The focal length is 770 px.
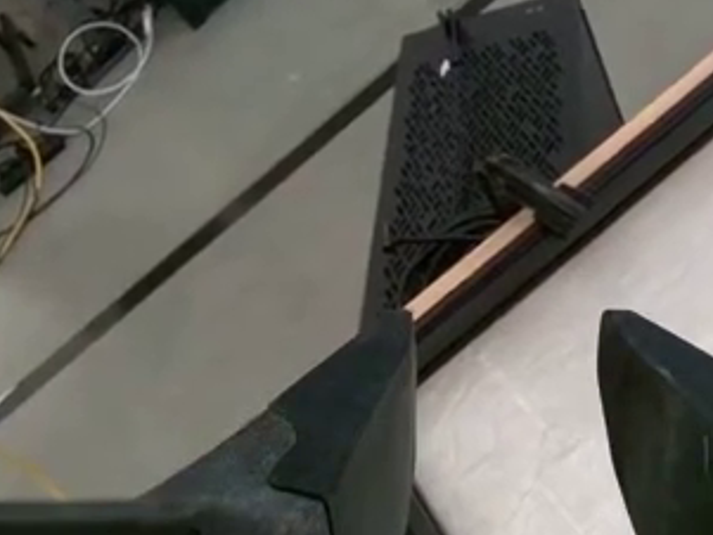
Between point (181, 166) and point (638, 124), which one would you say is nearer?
point (638, 124)

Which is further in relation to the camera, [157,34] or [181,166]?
[157,34]

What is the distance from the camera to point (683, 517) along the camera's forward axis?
0.076 metres

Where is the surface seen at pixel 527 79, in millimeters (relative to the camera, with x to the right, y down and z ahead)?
(196, -216, 852)

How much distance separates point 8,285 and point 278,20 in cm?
106.9

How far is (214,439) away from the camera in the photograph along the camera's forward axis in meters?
1.563

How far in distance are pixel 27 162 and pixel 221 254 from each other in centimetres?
99.3

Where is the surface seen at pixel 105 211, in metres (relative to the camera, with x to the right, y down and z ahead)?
(-0.682, -0.157, 2.181)

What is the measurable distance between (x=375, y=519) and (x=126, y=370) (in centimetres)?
180.6

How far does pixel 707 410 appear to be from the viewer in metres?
0.071

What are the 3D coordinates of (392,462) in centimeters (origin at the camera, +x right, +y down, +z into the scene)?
(0.4, 2.1, 8.4)

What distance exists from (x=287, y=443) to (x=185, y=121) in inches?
89.10

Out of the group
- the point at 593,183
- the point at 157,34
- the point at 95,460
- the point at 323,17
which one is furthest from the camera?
the point at 157,34

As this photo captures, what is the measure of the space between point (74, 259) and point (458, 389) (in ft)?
6.313

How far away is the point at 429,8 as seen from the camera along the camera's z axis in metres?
1.965

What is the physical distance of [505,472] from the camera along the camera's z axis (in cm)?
35.1

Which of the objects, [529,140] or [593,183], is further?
[529,140]

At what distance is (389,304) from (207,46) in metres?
1.875

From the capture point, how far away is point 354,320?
1.539m

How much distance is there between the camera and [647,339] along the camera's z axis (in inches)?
3.58

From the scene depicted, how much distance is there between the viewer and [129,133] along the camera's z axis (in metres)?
2.346

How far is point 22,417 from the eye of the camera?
6.177ft

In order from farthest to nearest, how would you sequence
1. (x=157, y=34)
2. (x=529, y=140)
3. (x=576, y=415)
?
1. (x=157, y=34)
2. (x=529, y=140)
3. (x=576, y=415)
